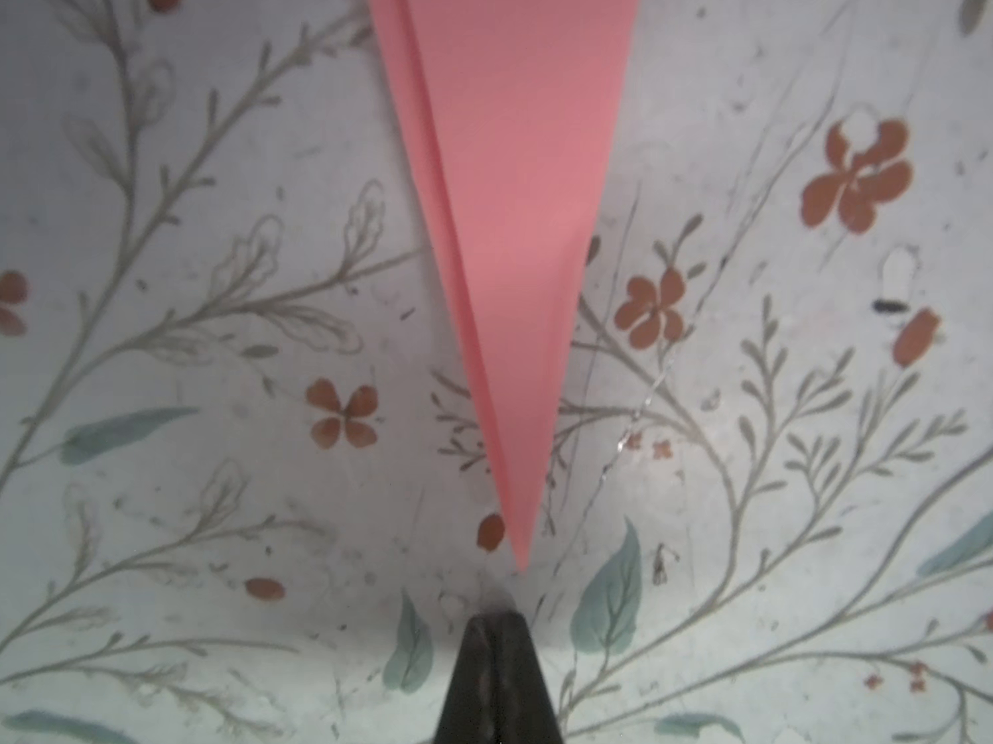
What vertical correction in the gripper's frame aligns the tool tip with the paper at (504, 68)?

9.8 centimetres up

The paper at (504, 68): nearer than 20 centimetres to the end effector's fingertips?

Yes

